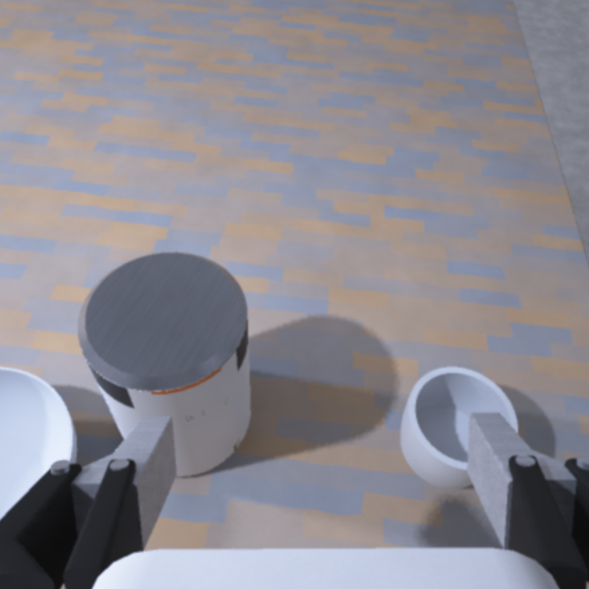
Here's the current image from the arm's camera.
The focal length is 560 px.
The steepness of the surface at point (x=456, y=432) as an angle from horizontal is 0°.
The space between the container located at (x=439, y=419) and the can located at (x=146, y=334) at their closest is 86 mm.
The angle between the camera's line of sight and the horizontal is 54°.
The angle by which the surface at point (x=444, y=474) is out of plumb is 3°.
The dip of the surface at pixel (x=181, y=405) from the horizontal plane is 90°.
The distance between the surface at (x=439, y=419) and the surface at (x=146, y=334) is 189 mm.
